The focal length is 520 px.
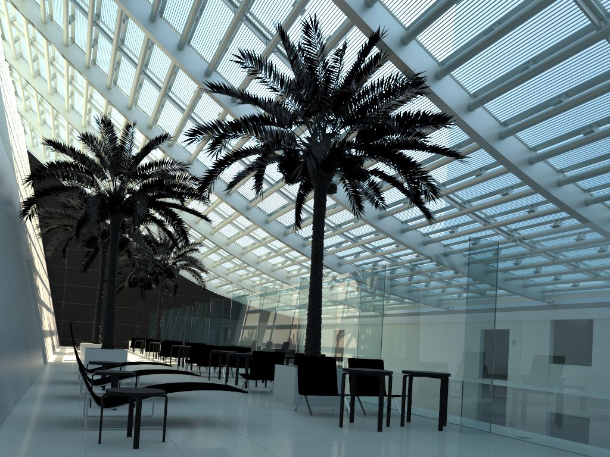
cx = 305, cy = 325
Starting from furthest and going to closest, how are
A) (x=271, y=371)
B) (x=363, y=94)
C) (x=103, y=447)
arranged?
(x=271, y=371)
(x=363, y=94)
(x=103, y=447)

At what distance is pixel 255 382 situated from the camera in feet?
44.0

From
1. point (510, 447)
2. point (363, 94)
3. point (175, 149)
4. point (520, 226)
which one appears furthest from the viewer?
point (175, 149)

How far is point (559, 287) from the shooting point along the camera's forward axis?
6254 mm

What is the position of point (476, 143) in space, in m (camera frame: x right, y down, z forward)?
(3.83, -4.06, 11.63)

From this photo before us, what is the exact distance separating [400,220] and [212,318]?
791 cm

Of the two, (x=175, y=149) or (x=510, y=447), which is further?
(x=175, y=149)

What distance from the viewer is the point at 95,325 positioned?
18.9 metres

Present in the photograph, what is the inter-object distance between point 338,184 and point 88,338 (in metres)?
26.3

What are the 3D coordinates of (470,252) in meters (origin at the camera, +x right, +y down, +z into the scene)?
(2.24, -0.99, 7.01)

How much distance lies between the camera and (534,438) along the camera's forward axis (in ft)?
21.1

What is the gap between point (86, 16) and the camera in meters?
16.3

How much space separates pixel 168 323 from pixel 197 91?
1702 centimetres

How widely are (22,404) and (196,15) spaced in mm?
10412

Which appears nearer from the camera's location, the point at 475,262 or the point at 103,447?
the point at 103,447

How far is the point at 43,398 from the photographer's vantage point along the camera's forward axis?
796 cm

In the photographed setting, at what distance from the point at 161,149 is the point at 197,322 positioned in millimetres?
7171

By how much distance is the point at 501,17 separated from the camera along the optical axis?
8978mm

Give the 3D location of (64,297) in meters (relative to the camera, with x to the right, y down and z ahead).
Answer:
(-16.48, -1.91, 35.61)

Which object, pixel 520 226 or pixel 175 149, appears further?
pixel 175 149

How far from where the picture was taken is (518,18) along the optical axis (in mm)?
8424

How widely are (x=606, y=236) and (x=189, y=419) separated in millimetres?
5390

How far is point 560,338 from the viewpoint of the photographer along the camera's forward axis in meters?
6.19
